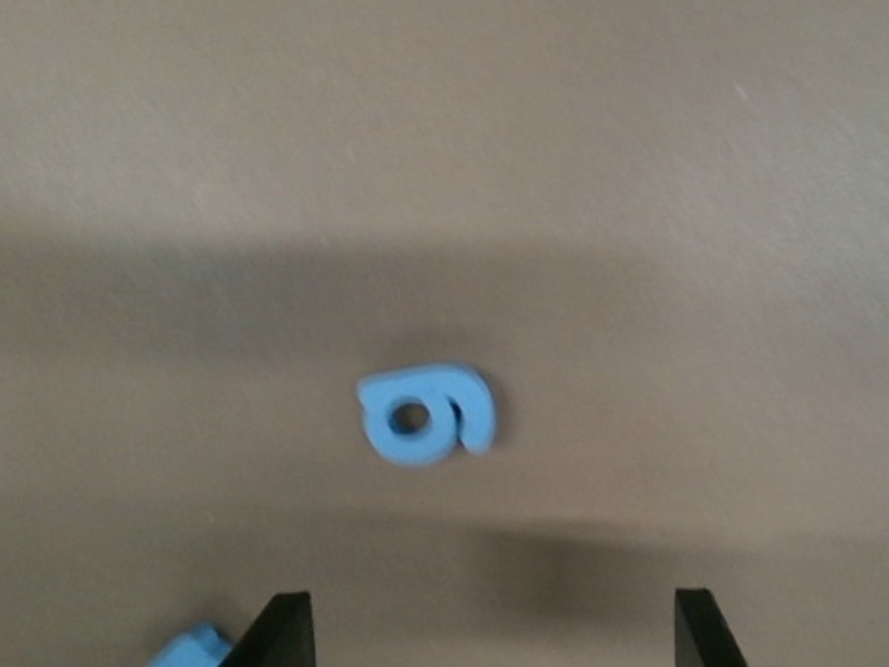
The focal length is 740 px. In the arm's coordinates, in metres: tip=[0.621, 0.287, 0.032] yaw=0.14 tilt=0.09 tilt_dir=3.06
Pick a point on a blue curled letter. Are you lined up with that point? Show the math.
Blue curled letter: at (454, 394)
Going straight down, the gripper lands at: (511, 556)
Gap right in the image ≈ -0.014 m
Gap up in the image ≈ 0.044 m
Image right, in the arm's axes = (cos(yaw), sin(yaw)) = (cos(0.14), sin(0.14)) = (0.990, 0.140)
Image up, in the arm's axes = (-sin(yaw), cos(yaw)) = (-0.140, 0.990)
Move = gap right × image right + gap up × image up = -0.014 × (0.990, 0.140) + 0.044 × (-0.140, 0.990) = (-0.020, 0.042) m
Target = tip + move = (0.621, 0.287) + (-0.020, 0.042) = (0.601, 0.329) m
Length of the move = √((-0.020)² + 0.042²) = 0.047 m
Lined up (within 0.02 m)? 0.047 ≥ 0.02, so no
